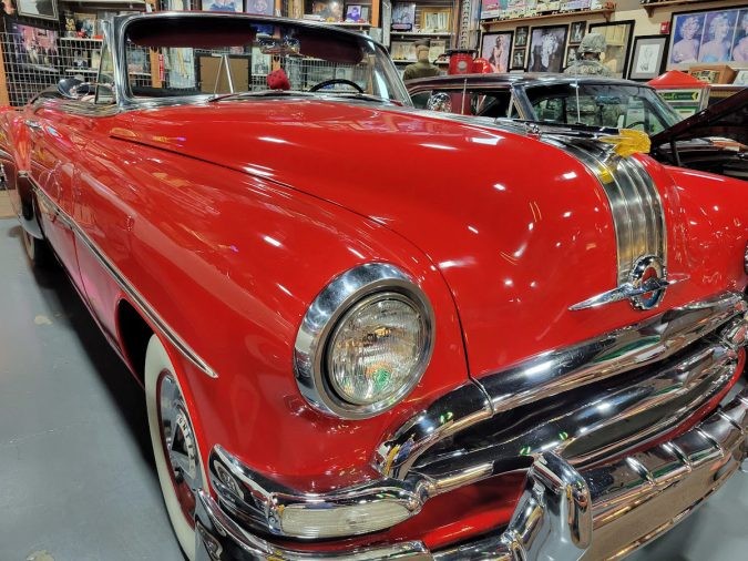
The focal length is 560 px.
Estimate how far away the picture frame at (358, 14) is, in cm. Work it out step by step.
Edge pixels: (344, 13), (369, 13)
True size: about 26.9 cm
Size in pixels = 369 - 344 = 25 px
Distance = focal length * true size / size in pixels = 560 * 26.9 / 25 = 602.6 cm
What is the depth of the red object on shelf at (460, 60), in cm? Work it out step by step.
Edge pixels: (448, 58), (474, 58)
True size: about 25.5 cm
Size in pixels = 474 - 448 = 26 px
Distance = focal length * true size / size in pixels = 560 * 25.5 / 26 = 549.2 cm
